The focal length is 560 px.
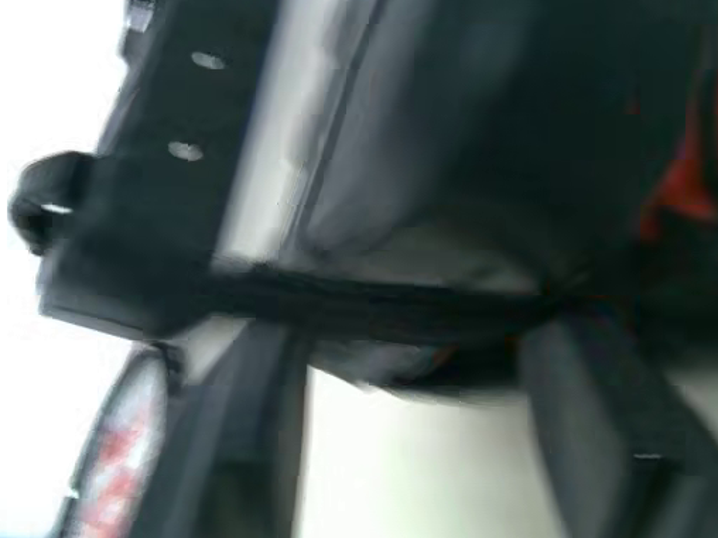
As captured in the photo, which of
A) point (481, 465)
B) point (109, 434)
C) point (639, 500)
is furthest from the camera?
point (109, 434)

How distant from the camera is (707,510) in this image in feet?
0.215

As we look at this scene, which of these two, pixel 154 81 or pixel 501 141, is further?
pixel 154 81

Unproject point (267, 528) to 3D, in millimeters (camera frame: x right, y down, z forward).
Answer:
(-13, 36, 77)

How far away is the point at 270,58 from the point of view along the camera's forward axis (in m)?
0.518

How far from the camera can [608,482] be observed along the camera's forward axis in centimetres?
7.4

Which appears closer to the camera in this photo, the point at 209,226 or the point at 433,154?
the point at 433,154

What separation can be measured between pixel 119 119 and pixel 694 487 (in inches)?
17.84

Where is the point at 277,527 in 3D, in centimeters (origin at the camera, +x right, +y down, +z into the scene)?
(-1.1, 3.7, 7.8)

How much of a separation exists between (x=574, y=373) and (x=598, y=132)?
0.133 ft

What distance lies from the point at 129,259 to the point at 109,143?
9.3cm

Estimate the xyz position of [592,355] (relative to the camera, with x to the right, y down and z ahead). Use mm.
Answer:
(35, 13, 82)

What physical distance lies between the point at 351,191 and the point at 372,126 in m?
0.013

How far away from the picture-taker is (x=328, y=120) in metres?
0.115

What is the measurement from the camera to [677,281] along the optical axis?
0.110m

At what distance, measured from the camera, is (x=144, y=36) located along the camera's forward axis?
0.472 meters

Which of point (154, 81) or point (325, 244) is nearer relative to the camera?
point (325, 244)

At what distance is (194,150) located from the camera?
44.6 centimetres

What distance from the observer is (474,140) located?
9.1cm

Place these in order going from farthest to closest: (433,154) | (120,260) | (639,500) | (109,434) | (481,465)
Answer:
(109,434)
(120,260)
(481,465)
(433,154)
(639,500)

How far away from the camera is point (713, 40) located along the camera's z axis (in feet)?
0.322
